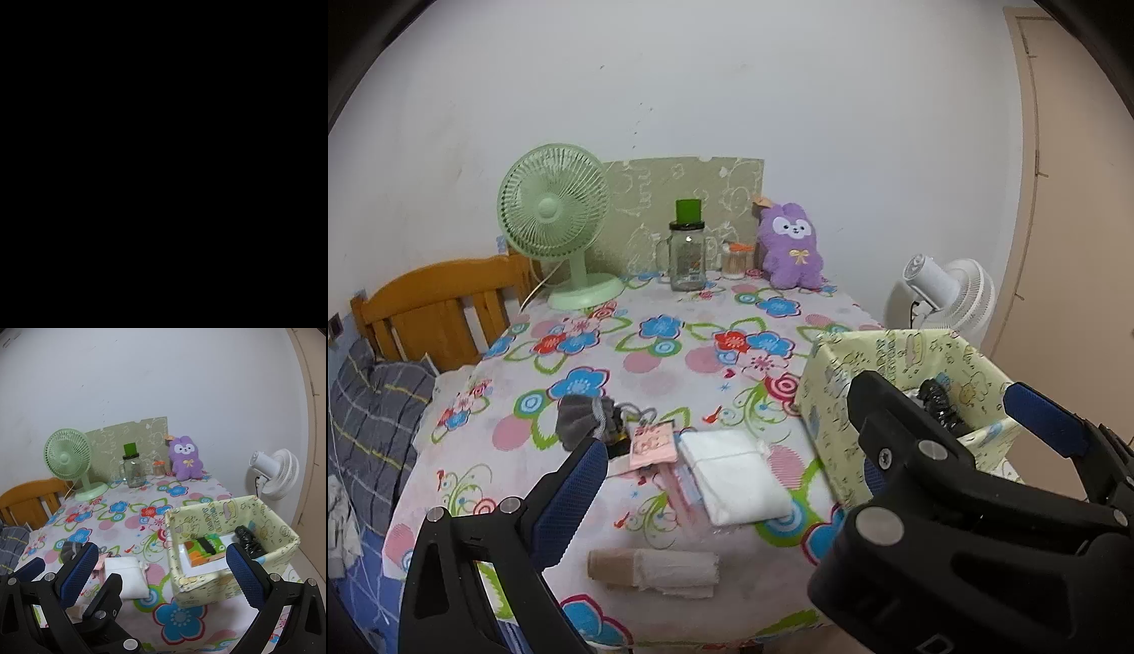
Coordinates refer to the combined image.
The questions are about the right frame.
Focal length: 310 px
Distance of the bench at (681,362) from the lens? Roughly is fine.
407 mm, roughly.
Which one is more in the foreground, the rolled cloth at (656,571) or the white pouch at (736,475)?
The rolled cloth is in front.
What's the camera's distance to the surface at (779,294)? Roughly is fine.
Its depth is about 631 mm.
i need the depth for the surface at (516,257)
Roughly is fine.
It's about 583 mm away.
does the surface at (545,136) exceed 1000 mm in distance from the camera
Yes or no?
No
